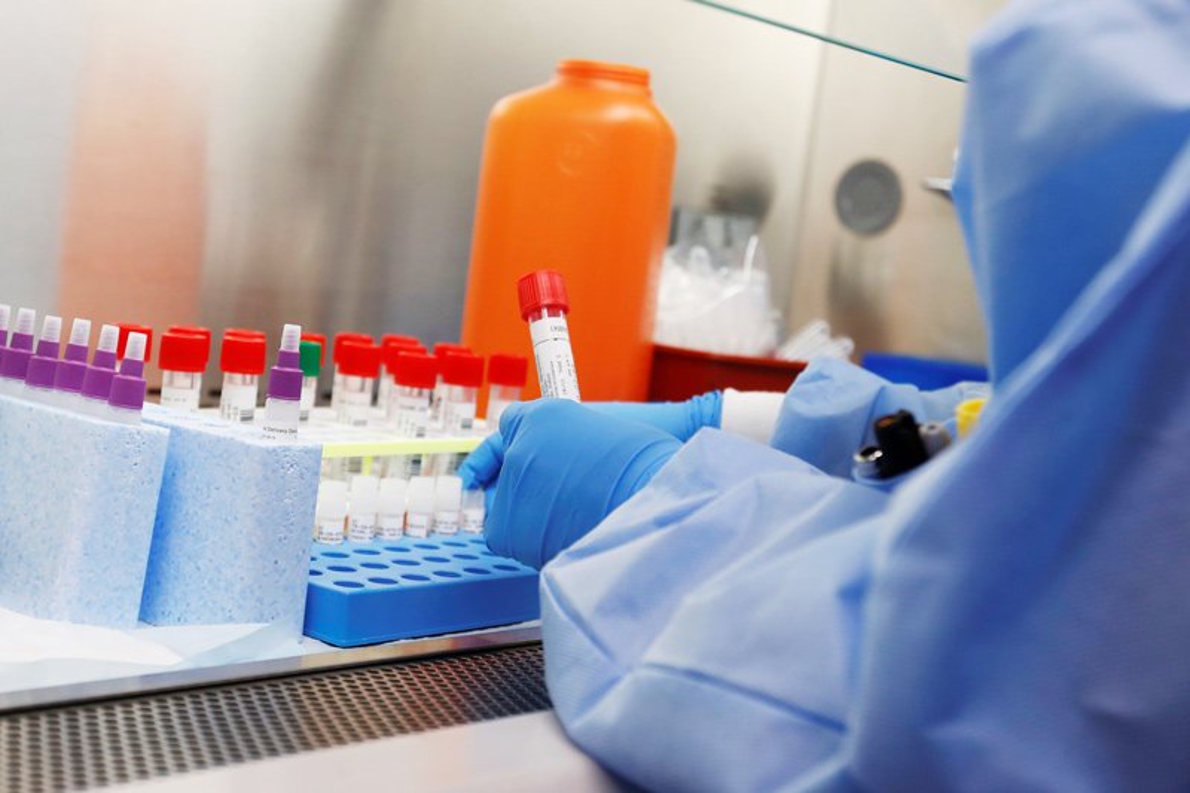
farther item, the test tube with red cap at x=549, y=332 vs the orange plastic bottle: the orange plastic bottle
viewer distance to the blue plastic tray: 1.09 meters
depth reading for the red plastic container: 1.63 meters
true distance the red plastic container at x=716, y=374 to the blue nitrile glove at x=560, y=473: 0.56 meters
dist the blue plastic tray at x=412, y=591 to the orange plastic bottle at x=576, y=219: 0.53 meters
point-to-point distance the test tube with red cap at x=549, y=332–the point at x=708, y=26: 0.84 meters
